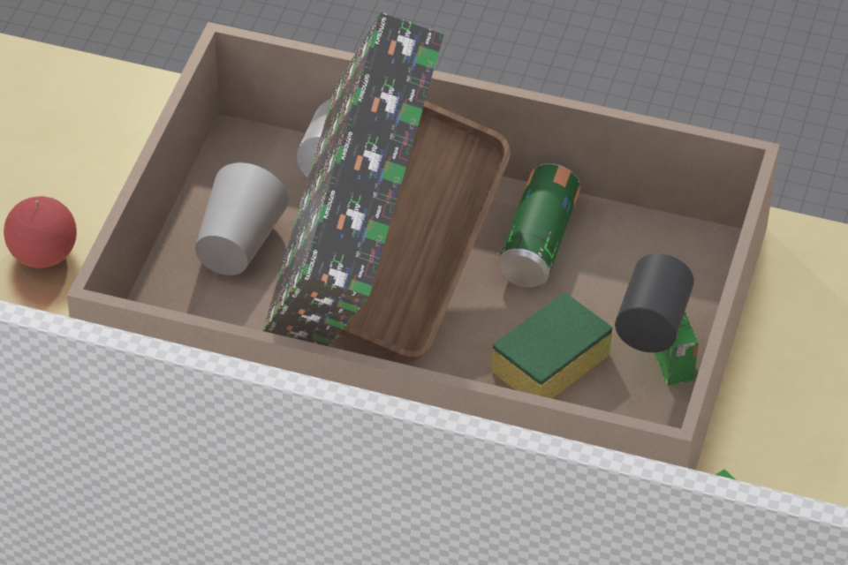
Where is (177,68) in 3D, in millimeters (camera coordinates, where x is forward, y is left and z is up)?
(4202, 362, 315)

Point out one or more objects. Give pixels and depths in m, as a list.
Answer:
- cylinder (654, 303): 2.683 m
- sponge (552, 348): 2.744 m

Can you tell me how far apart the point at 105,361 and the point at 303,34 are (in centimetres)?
203.7

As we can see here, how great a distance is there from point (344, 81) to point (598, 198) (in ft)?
1.159

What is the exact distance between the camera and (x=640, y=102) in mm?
4170

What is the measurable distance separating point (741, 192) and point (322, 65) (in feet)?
1.462

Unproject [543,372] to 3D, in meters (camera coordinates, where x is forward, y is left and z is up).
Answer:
(2.724, -0.114, -0.086)

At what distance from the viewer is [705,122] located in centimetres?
414.5

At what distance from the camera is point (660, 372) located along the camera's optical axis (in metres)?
2.779

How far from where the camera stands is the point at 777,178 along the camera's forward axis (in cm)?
406.9

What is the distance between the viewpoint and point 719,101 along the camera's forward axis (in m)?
4.176

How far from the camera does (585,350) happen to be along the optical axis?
9.009ft

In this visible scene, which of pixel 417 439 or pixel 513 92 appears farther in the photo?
pixel 513 92

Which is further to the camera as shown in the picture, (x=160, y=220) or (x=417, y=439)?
(x=160, y=220)

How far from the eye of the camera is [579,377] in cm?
276.9

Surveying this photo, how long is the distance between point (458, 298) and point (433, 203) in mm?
101

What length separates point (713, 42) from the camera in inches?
167.77
